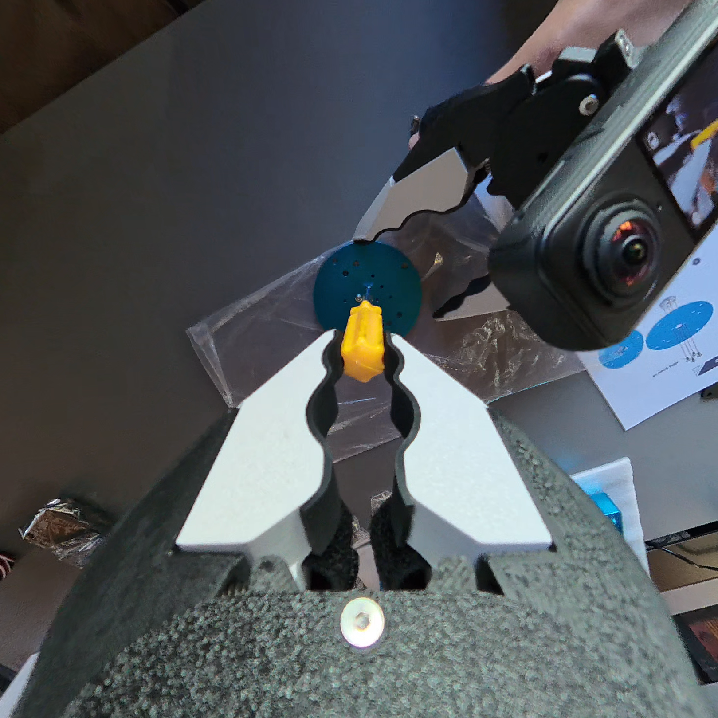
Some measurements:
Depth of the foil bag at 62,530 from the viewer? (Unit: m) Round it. 0.34 m
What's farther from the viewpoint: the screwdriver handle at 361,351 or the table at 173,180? the table
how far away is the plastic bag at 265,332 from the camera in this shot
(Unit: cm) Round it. 28 cm
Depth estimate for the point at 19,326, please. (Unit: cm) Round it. 28 cm
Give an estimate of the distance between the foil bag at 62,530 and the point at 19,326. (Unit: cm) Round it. 20 cm
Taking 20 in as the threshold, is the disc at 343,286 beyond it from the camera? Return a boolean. false
